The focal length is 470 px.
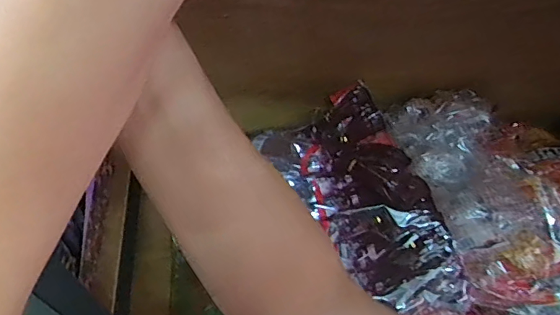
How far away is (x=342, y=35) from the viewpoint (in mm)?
754

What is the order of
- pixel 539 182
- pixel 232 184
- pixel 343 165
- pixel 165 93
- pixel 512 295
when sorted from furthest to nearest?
1. pixel 539 182
2. pixel 512 295
3. pixel 343 165
4. pixel 232 184
5. pixel 165 93

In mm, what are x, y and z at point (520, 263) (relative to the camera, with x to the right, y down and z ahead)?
(371, 163, 732)

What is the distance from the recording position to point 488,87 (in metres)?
1.018

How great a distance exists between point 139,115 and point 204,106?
3.4cm

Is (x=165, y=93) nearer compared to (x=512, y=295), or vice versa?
(x=165, y=93)

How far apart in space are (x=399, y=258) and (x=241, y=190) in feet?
1.253

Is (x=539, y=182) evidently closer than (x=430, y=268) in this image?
No

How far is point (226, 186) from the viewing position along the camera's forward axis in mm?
254

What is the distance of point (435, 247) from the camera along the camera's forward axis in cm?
58.1

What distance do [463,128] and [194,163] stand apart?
1.819 ft

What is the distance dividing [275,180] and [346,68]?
553 mm

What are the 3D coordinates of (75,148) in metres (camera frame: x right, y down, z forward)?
(-0.058, -0.003, 0.134)

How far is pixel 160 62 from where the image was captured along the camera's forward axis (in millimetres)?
224

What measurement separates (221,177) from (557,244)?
710mm

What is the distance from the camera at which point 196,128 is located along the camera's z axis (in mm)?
241

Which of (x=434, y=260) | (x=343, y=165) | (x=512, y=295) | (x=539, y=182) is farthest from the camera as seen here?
(x=539, y=182)

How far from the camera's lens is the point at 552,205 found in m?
0.771

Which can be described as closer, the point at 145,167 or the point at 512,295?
the point at 145,167

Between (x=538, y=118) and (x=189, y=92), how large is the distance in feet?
3.267

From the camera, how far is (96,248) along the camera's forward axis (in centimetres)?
51.0

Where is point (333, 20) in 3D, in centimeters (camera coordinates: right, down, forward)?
(8.3, -21.1, 73.5)

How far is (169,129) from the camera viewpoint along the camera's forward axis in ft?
0.757
